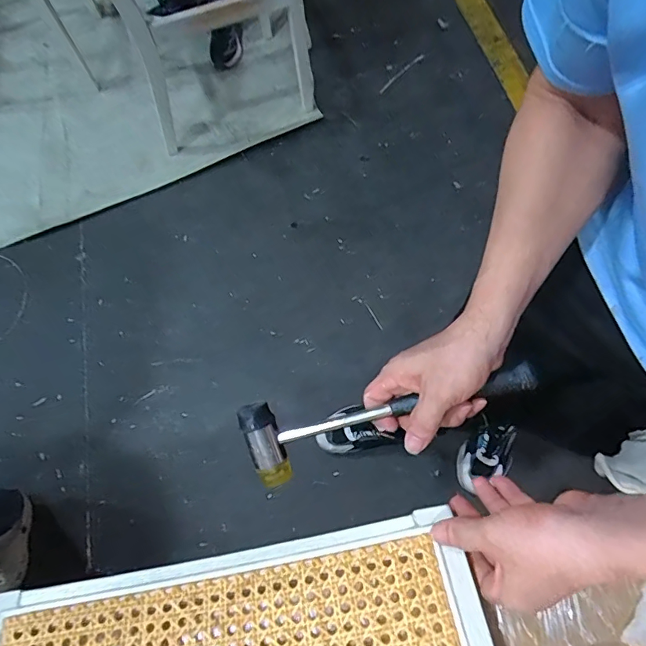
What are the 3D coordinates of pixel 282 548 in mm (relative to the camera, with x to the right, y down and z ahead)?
(-38, 209, 426)

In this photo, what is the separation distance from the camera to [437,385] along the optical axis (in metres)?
0.40

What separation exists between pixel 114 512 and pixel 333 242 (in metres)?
0.95

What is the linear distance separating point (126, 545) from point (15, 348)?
2.132 feet

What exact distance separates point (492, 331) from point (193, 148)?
57.16 inches

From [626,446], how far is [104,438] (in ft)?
3.81

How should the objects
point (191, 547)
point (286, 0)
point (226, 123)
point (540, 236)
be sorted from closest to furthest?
point (540, 236) < point (191, 547) < point (286, 0) < point (226, 123)

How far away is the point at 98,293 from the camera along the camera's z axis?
4.507 ft

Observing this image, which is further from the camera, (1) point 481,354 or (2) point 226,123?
(2) point 226,123

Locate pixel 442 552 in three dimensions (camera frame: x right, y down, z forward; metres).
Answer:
(0.103, 0.198, 0.398)

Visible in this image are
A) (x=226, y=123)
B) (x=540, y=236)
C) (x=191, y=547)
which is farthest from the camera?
(x=226, y=123)

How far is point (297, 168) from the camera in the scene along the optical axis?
4.948 feet

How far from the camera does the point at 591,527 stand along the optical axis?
306 millimetres

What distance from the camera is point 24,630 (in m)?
0.40

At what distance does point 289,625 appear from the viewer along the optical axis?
0.39 meters

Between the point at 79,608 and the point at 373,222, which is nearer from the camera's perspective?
the point at 79,608

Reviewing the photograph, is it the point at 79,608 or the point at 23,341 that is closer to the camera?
the point at 79,608

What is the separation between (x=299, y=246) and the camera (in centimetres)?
142.7

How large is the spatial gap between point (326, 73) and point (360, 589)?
5.467ft

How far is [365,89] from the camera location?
5.318ft

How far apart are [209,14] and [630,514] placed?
1300 mm

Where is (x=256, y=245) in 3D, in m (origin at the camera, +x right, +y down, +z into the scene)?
(-0.205, -0.239, 1.410)

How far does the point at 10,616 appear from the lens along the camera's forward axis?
1.323 feet
